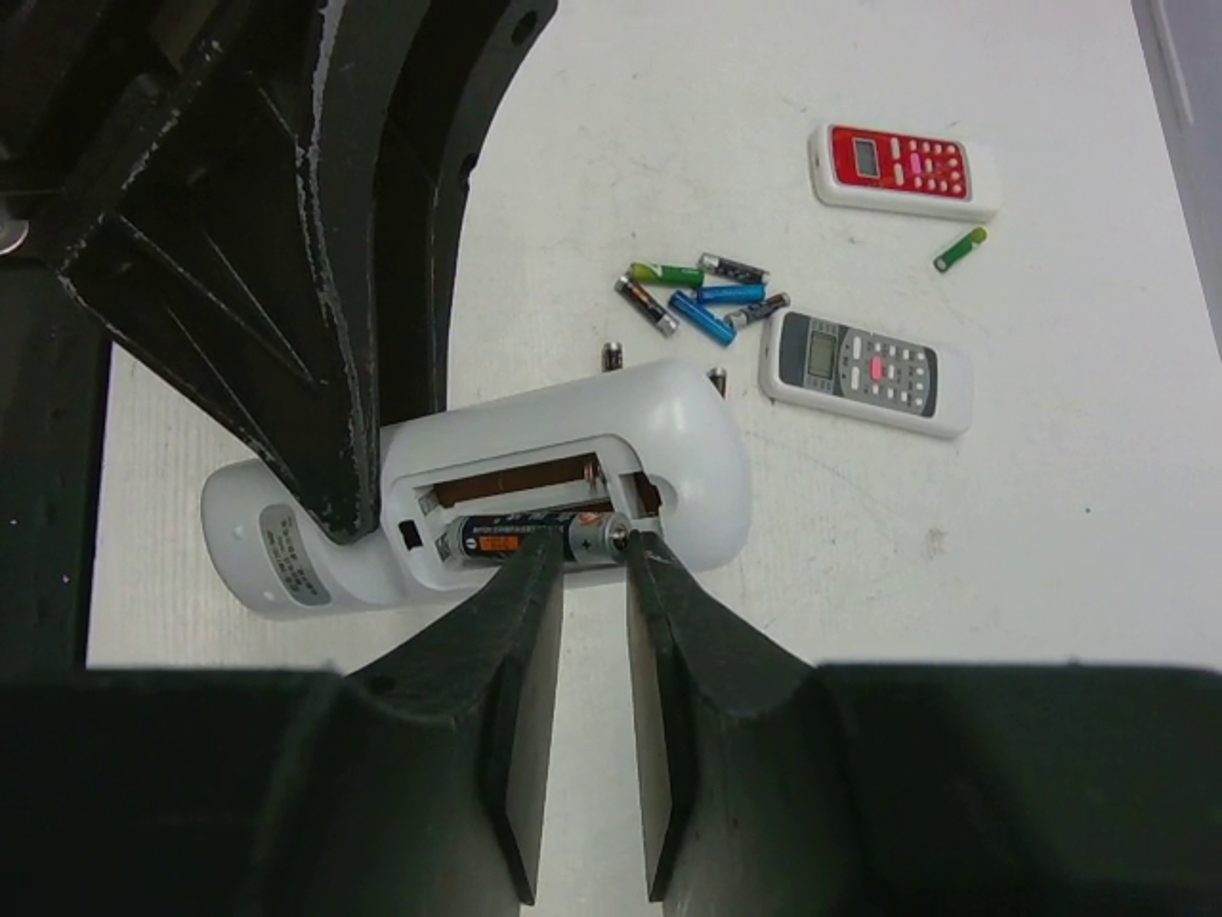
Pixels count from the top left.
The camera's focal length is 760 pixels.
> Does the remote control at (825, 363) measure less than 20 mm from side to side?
no
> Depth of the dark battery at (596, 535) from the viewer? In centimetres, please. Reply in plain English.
From the viewpoint of this photo, the dark battery at (596, 535) is 15 cm away.
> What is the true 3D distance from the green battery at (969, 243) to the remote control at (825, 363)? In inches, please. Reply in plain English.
In the real scene, the green battery at (969, 243) and the remote control at (825, 363) are separated by 6 in, point to point.
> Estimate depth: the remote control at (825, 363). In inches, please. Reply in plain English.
The remote control at (825, 363) lies at roughly 17 in from the camera.
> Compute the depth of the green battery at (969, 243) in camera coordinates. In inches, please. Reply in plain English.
The estimated depth of the green battery at (969, 243) from the camera is 19 in.
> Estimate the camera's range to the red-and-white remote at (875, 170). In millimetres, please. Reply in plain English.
The range from the camera to the red-and-white remote at (875, 170) is 473 mm.
